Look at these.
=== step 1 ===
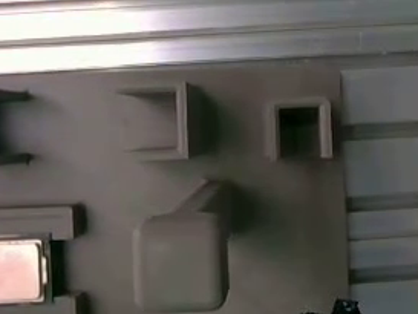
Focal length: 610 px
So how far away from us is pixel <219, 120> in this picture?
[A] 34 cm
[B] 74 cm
[A]
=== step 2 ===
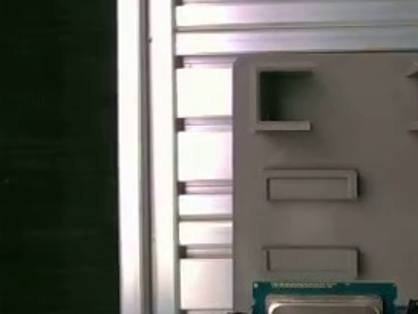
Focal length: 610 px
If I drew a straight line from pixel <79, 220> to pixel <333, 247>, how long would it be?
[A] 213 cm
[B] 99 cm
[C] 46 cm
[B]
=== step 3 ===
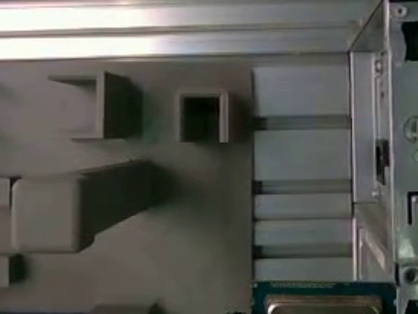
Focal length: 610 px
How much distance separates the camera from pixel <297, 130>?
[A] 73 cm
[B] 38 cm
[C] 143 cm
[B]
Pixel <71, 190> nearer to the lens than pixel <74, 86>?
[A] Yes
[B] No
[A]
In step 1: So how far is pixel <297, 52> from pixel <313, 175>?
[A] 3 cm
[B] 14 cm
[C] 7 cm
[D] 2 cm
[C]
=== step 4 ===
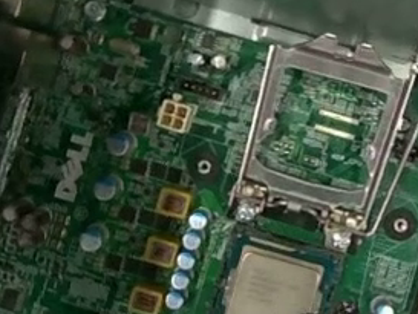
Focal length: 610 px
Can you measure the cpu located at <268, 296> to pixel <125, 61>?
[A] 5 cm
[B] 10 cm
[B]
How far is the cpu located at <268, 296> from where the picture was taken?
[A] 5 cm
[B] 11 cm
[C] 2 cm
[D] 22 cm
[D]
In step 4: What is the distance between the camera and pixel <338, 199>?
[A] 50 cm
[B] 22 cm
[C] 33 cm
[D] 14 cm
[B]
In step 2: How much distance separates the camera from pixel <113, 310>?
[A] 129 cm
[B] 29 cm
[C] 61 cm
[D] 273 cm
[A]
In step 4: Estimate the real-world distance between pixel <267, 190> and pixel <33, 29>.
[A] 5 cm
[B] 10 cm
[B]
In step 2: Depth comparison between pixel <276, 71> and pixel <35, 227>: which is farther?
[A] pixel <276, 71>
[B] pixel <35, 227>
[B]
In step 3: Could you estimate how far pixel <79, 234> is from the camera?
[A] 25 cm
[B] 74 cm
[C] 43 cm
[A]
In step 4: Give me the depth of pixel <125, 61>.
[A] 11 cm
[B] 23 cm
[B]
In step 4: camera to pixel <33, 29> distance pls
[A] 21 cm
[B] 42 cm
[A]
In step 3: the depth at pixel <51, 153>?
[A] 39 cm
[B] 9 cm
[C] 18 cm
[A]
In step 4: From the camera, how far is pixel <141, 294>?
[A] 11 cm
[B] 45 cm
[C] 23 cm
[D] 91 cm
[C]
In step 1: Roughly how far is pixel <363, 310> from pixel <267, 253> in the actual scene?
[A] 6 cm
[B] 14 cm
[A]
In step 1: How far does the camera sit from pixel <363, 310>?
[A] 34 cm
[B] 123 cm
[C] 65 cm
[A]
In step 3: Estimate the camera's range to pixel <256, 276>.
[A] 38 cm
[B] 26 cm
[A]
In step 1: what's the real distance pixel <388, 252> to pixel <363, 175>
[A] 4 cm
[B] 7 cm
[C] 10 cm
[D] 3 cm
[A]
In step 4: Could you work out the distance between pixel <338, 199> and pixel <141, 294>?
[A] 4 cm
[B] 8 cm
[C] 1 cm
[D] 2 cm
[B]
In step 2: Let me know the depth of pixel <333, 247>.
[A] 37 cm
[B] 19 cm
[A]
